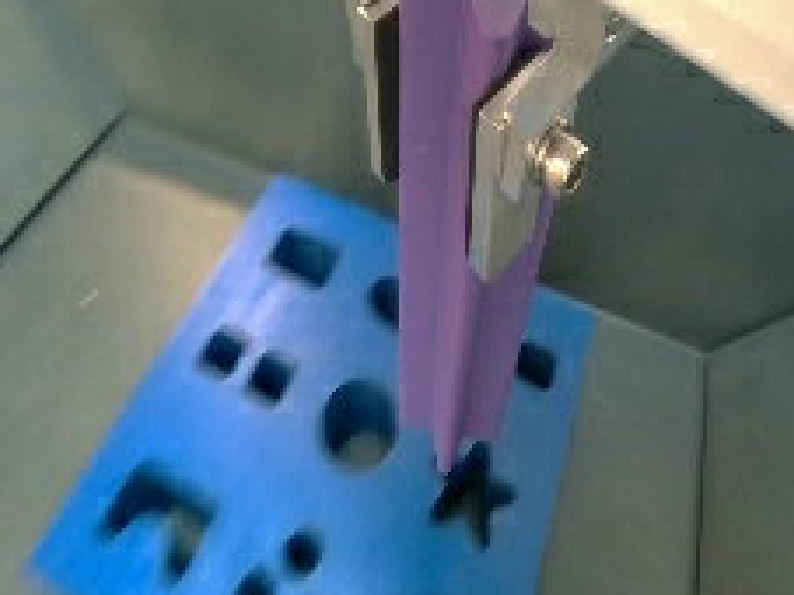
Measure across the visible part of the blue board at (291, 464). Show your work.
True span: about 22.7 cm
Edges: (137, 396), (537, 573)
Span in the image = sqrt((537 - 137)^2 + (573 - 396)^2) = 437 px
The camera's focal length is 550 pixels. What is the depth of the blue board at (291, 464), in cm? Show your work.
Distance from the camera = focal length * true span / span in the image = 550 * 22.7 / 437 = 28.6 cm
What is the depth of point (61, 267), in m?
0.405
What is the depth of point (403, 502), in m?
0.280
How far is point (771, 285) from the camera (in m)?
0.344
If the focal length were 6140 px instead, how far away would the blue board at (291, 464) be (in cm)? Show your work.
Distance from the camera = focal length * true span / span in the image = 6140 * 22.7 / 437 = 318.9 cm
